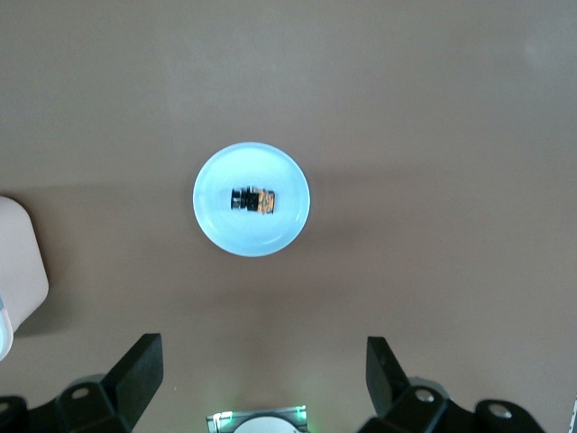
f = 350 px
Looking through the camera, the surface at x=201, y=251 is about 0.591 meters away.
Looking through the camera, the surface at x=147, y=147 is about 0.539 meters away.
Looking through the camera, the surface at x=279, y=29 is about 0.505 meters away.
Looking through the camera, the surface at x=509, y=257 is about 0.631 meters away.
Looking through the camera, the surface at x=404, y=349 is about 0.672 meters away.
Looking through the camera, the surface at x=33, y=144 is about 0.527 meters away.
